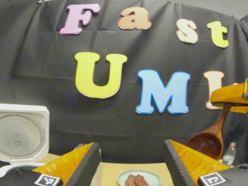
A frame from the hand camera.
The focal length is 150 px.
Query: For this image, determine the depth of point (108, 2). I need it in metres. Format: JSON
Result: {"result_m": 0.984}
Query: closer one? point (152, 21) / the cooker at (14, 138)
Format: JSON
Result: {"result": "cooker at (14, 138)"}
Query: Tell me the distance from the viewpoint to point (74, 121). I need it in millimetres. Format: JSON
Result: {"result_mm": 886}
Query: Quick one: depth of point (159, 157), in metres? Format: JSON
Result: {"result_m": 0.906}
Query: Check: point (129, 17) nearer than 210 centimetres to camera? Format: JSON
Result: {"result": true}
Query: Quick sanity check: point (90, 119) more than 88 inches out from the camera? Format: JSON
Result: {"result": false}
